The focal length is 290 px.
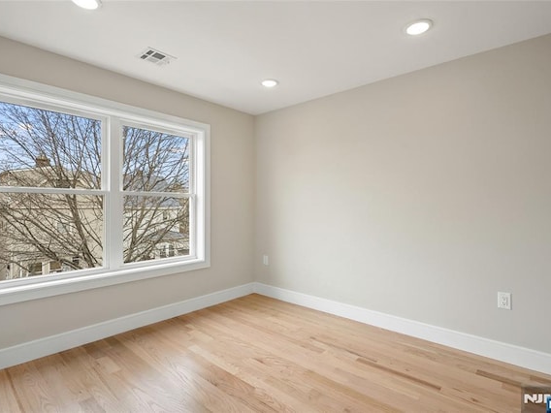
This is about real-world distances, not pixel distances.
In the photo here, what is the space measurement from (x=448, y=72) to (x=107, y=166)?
3.23 metres

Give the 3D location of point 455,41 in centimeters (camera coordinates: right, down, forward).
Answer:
(137, -126, 226)

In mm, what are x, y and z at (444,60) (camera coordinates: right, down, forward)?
(1466, -1265, 2568)

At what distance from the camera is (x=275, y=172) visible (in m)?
3.93

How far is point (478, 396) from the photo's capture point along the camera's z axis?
189cm

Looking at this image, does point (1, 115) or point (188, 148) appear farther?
point (188, 148)

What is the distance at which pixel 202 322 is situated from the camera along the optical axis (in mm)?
3055

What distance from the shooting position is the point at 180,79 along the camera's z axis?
2.93 m

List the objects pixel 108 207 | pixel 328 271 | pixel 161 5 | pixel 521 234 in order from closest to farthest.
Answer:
pixel 161 5, pixel 521 234, pixel 108 207, pixel 328 271

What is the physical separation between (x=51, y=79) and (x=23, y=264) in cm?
152

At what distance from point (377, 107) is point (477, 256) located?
1652 mm

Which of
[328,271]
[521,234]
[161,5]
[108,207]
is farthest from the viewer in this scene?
[328,271]

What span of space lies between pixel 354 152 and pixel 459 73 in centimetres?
112

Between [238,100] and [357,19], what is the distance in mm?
1848

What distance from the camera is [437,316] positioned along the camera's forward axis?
8.68 ft

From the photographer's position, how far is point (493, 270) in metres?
2.38

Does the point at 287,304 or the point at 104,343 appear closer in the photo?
the point at 104,343

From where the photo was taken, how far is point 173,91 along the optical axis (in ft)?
10.6

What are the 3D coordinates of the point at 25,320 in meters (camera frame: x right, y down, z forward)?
(-1.93, 0.88, 2.26)

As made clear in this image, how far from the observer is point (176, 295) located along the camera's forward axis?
10.7 ft

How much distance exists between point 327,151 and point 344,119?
0.39 m

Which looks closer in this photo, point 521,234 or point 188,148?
point 521,234

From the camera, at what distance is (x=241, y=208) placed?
401cm
